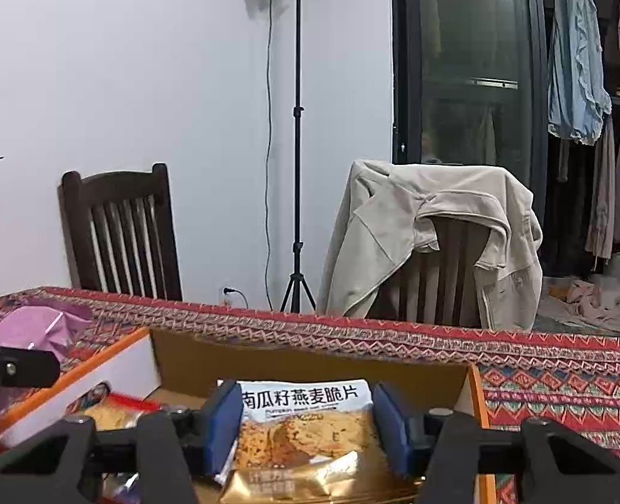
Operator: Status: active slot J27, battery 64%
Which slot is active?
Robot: The active slot is J27.
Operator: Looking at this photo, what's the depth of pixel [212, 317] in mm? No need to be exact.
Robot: 665 millimeters
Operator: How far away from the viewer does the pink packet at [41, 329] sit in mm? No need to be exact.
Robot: 197 millimeters
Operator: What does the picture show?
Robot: A gripper holds a snack packet over an open box on a patterned cloth, with chairs, a thin black stand and hanging clothes behind.
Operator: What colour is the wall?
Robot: The wall is white.
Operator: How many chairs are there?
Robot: Two chairs
